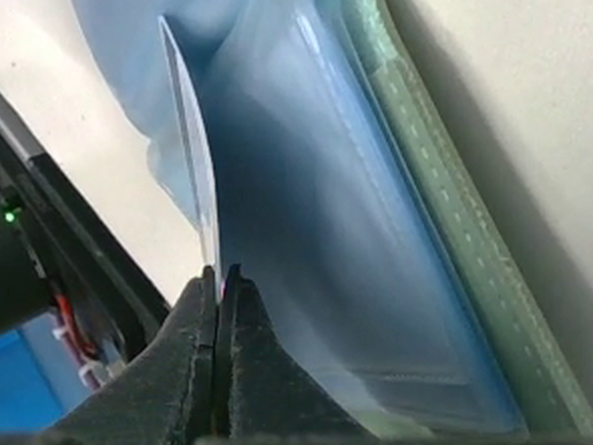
<question>How far does the camera sit from the point at (481, 51)?</question>
<answer>Its depth is about 9.5 centimetres.</answer>
<question>What's the z-distance of the point at (525, 431) from the camera?</question>
<answer>Close to 10.7 centimetres.</answer>
<question>i need the depth for the point at (483, 387)</question>
<answer>10.4 centimetres.</answer>
<question>Give me the range from the camera to the point at (559, 154).</question>
<answer>It's about 9.2 centimetres away.</answer>
<question>What's the distance to the point at (392, 1) from the camera position?</question>
<answer>10.4 centimetres, roughly.</answer>
